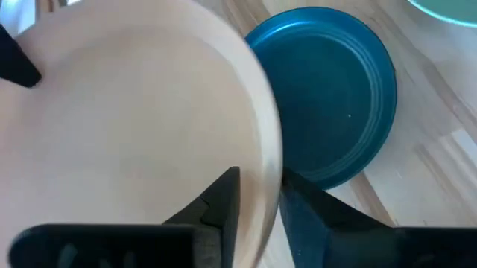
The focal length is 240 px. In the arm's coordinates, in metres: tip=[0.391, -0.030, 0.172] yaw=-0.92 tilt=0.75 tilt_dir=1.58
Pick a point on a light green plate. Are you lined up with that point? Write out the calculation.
Light green plate: at (456, 11)
Going straight down, the gripper lands at: (262, 177)
Error right in the picture ~ 0.085 m
Error up in the picture ~ 0.122 m
Picture right, in the arm's axes = (cos(yaw), sin(yaw)) = (cos(-0.92), sin(-0.92)) = (0.606, -0.796)
Picture up, in the arm's axes = (-sin(yaw), cos(yaw)) = (0.796, 0.606)
Move = error right * picture right + error up * picture up = 0.085 * (0.606, -0.796) + 0.122 * (0.796, 0.606) = (0.149, 0.006) m
Goal = tip + move = (0.391, -0.030) + (0.149, 0.006) = (0.540, -0.024) m
Distance to move = sqrt(0.149**2 + 0.006**2) = 0.149 m
Lined up (within 0.02 m)? 0.149 >= 0.02, so no
